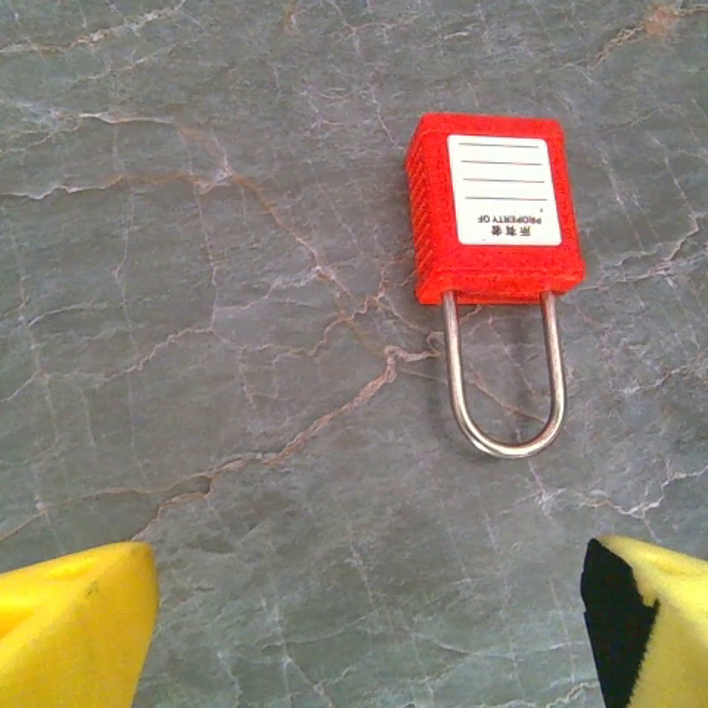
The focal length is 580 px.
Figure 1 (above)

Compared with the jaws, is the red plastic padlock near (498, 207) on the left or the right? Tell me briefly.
From what I can see, right.
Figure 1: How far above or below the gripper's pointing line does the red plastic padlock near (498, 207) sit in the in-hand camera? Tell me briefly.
The red plastic padlock near (498, 207) is 1.7 inches up.
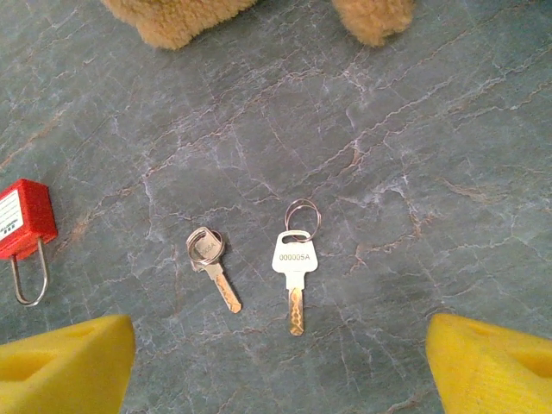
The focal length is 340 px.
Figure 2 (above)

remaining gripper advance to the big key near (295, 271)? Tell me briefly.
The big key near (295, 271): 2.9 inches.
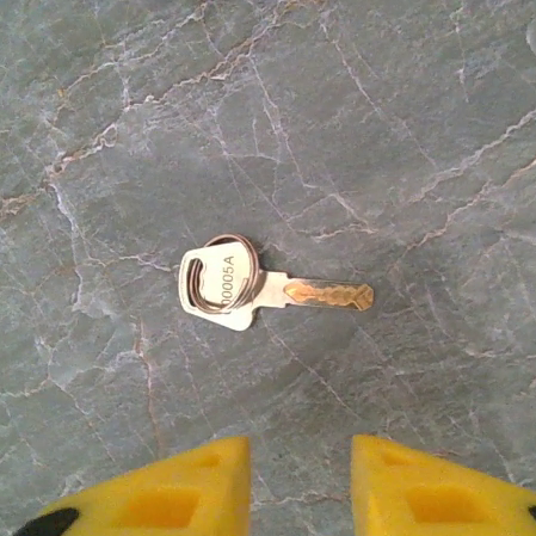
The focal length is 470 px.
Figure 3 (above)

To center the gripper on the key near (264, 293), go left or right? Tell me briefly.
The answer is left.
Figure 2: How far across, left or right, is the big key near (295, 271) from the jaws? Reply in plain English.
Roughly 0.3 inches to the right for the big key near (295, 271).
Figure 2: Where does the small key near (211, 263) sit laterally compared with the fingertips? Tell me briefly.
About 1.5 inches to the left, I think.
